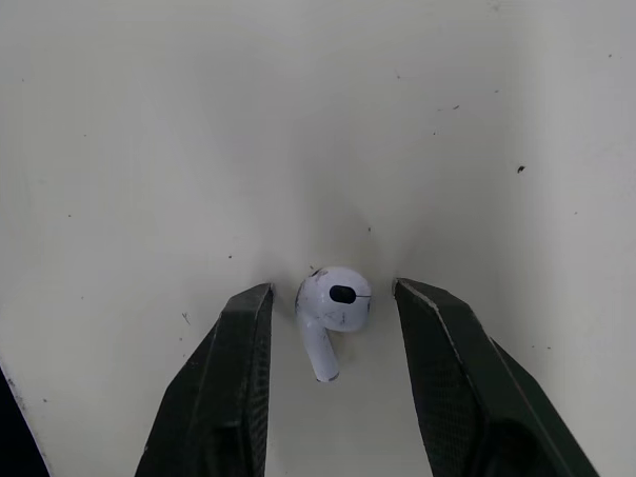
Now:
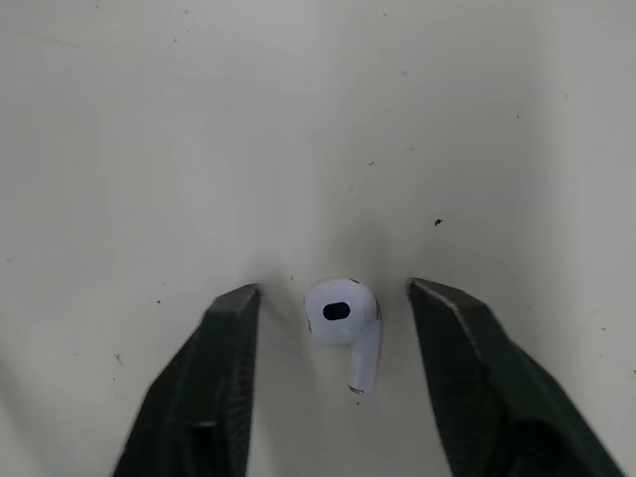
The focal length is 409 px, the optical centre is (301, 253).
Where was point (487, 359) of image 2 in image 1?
on the gripper
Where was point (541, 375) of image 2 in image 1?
on the gripper
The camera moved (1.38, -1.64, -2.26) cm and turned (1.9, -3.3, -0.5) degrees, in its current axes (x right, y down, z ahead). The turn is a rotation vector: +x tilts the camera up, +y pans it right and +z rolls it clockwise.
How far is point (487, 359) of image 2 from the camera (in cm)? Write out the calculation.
In image 1: it moves with the camera, so can't triangulate
Depth: about 6.6 cm
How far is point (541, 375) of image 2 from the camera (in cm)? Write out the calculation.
In image 1: it moves with the camera, so can't triangulate
Depth: about 6.6 cm
